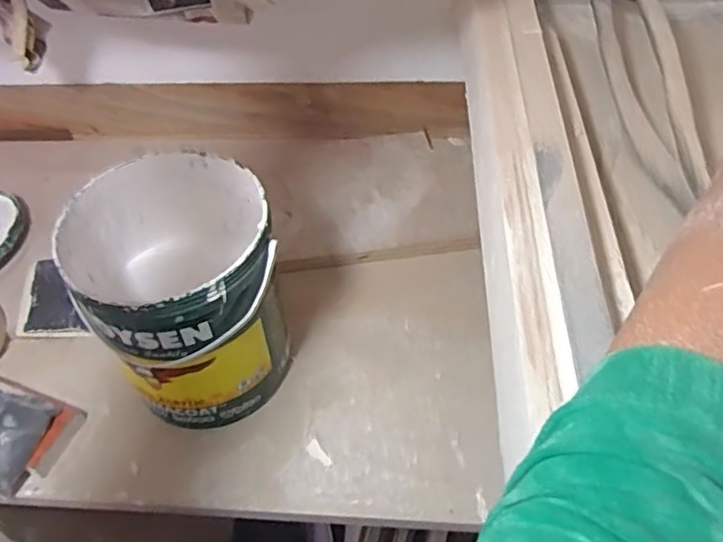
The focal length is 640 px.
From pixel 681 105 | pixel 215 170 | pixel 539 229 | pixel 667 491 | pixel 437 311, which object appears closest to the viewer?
pixel 667 491

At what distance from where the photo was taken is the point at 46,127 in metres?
0.832

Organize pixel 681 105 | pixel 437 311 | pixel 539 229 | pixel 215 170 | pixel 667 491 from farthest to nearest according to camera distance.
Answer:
1. pixel 437 311
2. pixel 215 170
3. pixel 681 105
4. pixel 539 229
5. pixel 667 491

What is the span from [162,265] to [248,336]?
14.8 cm

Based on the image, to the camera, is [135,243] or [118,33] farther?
[118,33]

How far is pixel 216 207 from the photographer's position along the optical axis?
59.6 centimetres

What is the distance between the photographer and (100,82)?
77.5cm

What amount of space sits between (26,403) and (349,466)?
0.999ft

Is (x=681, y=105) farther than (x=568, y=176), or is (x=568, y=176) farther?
(x=681, y=105)

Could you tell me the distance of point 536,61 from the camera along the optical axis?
20.89 inches

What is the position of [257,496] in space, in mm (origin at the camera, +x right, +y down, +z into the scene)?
(-91, 197, 551)

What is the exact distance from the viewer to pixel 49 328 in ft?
2.061

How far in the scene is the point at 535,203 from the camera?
1.404 ft

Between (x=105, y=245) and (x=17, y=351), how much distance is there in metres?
0.179

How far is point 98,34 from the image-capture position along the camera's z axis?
2.375ft

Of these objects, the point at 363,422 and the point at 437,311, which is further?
the point at 437,311

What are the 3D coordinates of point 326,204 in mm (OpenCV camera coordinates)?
(-41, -78, 741)

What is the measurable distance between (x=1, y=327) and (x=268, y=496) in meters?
0.325

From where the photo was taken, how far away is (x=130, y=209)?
0.562 metres

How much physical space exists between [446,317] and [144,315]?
31.9cm

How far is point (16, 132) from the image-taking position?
83.4 centimetres

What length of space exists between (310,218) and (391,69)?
0.702 feet

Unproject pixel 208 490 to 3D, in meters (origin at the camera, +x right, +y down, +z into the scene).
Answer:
(-0.134, 0.192, 0.550)
